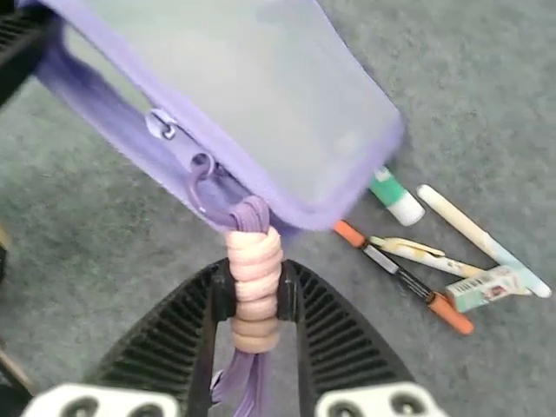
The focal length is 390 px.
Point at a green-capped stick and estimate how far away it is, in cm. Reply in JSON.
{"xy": [396, 195], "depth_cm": 29.6}
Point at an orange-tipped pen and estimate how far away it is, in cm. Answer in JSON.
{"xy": [411, 282], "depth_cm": 30.2}
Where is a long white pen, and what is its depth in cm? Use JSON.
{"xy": [478, 240], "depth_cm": 31.3}
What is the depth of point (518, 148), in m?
0.33
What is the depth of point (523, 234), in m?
0.33
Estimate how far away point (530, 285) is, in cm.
31.7
